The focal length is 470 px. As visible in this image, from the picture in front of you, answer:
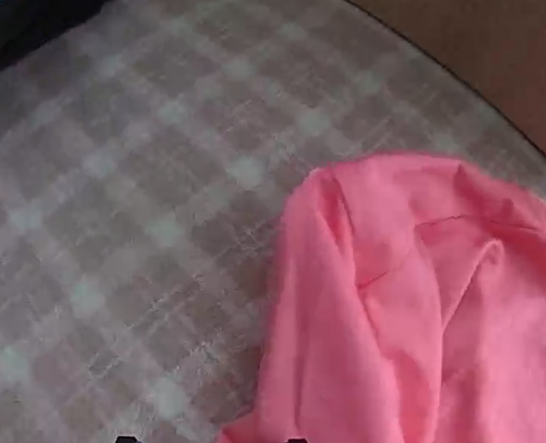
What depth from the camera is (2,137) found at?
7.05 inches

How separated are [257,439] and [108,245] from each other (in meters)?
0.082

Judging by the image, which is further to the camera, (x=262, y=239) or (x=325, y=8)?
(x=325, y=8)

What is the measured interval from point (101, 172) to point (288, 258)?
80mm

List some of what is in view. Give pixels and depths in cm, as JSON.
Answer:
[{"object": "cloth", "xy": [26, 247], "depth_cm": 15.3}]

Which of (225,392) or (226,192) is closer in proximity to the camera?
(225,392)

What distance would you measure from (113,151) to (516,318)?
0.532 feet

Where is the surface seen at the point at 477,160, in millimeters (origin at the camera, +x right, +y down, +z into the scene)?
(84, -29, 181)

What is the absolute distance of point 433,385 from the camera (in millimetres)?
129

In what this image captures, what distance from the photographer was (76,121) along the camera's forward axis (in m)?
0.182

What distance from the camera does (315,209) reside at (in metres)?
0.147

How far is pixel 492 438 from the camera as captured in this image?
12.8 centimetres

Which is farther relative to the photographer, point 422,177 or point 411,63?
point 411,63

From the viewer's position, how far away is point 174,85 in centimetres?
19.2

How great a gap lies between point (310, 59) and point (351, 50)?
21mm

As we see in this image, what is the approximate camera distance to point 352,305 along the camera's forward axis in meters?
0.132

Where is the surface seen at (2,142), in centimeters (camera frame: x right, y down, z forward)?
(-11.3, -4.0, 17.7)

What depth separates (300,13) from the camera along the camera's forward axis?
0.221m
